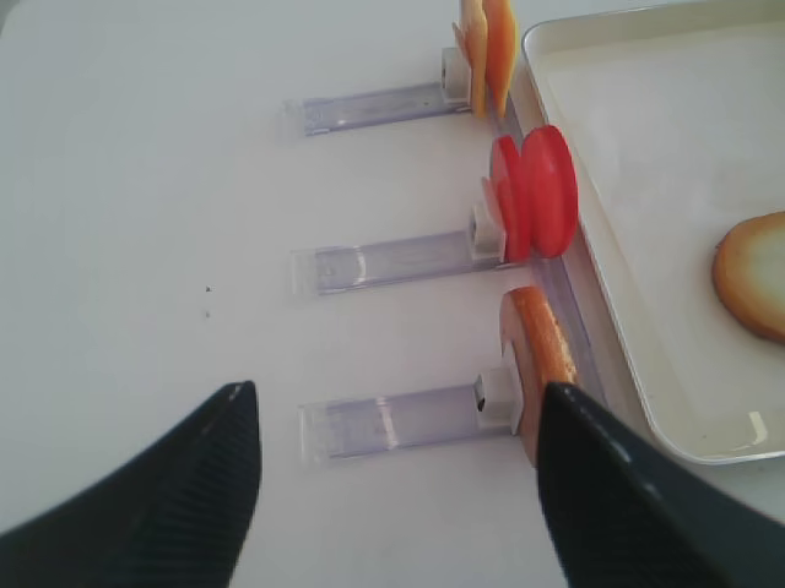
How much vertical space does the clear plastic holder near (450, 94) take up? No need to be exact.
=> around 41 millimetres
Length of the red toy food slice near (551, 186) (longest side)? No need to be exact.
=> around 80 millimetres
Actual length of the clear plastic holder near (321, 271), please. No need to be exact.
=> around 130 millimetres
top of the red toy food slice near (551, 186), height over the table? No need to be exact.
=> around 85 millimetres
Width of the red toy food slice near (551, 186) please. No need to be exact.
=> around 30 millimetres
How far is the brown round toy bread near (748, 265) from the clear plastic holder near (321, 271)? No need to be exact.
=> around 281 millimetres
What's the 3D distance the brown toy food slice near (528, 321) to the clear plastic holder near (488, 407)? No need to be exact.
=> around 68 millimetres
